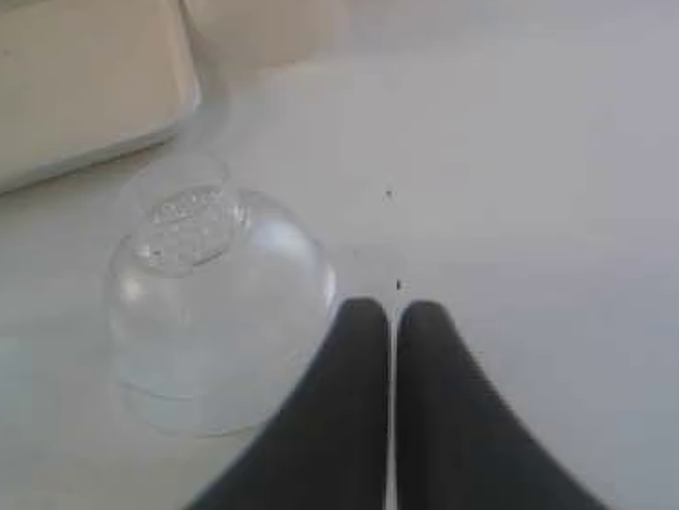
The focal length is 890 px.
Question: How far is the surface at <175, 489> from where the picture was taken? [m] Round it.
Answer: Around 0.32 metres.

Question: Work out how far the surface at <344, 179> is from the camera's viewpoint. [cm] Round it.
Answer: Close to 42 centimetres.

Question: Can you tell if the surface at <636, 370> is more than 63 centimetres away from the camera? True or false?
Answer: false

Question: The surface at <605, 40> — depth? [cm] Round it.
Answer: The surface at <605, 40> sits about 46 centimetres away.

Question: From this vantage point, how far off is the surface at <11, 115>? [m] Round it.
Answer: Close to 0.52 metres.

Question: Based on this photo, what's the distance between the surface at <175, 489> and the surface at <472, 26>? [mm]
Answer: It comes to 303 millimetres.

